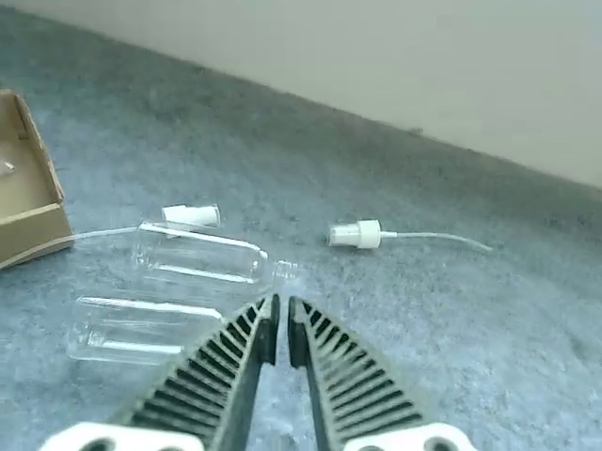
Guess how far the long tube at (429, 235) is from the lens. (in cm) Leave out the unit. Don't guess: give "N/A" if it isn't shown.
37

